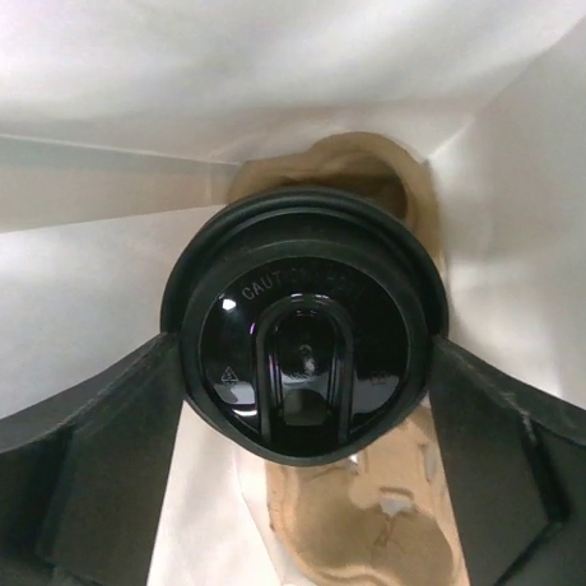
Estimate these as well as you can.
### what's the forward distance to the takeout coffee near <305, 270> from the fingertips along the gripper's pointing direction
Measure in centimetres.
0.7 cm

### I need to line up with the brown pulp carrier near <343, 538>. How far sideways, in centimetres?
right 1.2 cm

